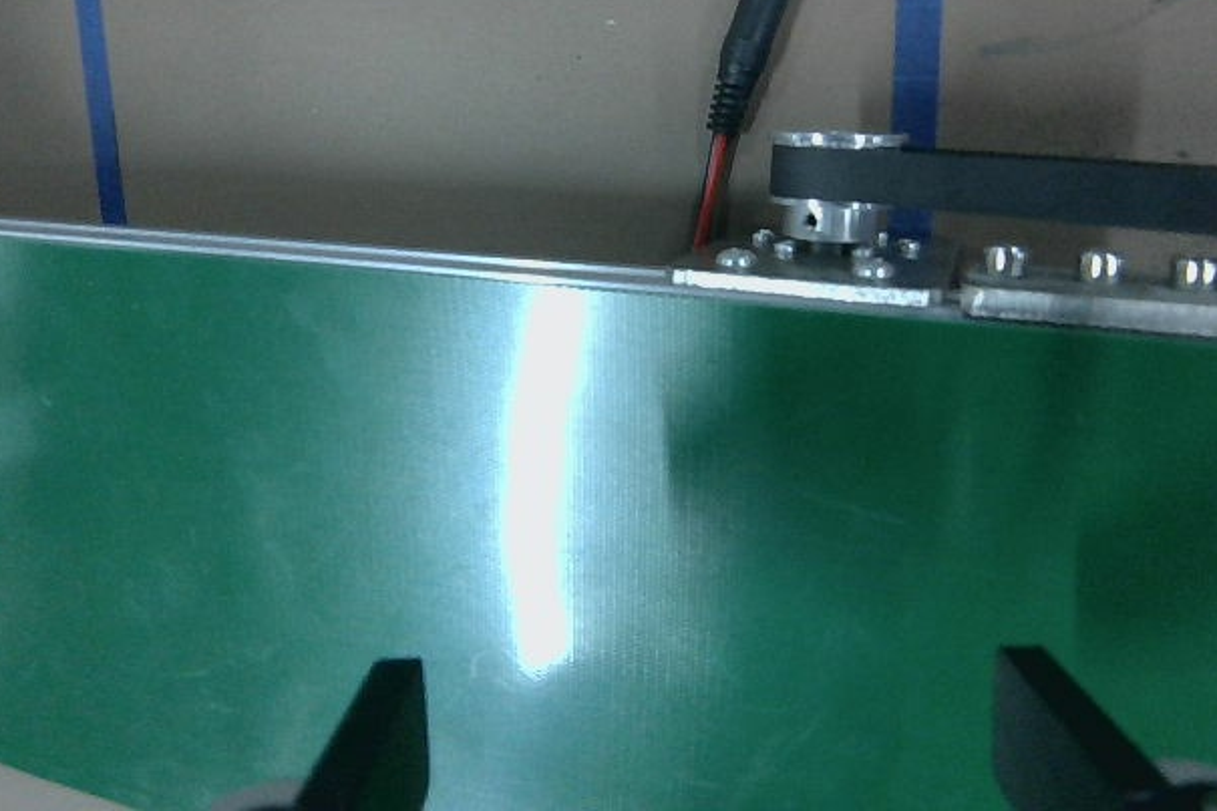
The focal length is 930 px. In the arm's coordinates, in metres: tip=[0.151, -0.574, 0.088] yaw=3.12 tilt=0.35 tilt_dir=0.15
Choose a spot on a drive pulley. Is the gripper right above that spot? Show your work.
Drive pulley: pixel (831, 216)
Spot straight below the gripper: (733, 617)
Offset right in the picture ≈ 0.014 m
Offset up in the picture ≈ 0.076 m
Picture right, in the arm's axes = (cos(yaw), sin(yaw)) = (cos(3.12), sin(3.12)) = (-1.000, 0.022)
Picture up, in the arm's axes = (-sin(yaw), cos(yaw)) = (-0.022, -1.000)
Move = offset right × picture right + offset up × picture up = 0.014 × (-1.000, 0.022) + 0.076 × (-0.022, -1.000) = (-0.016, -0.076) m
New position = tip + move = (0.151, -0.574) + (-0.016, -0.076) = (0.135, -0.650) m
Length of the move = √((-0.016)² + (-0.076)²) = 0.078 m
Lined up (within 0.02 m)? 0.078 ≥ 0.02, so no
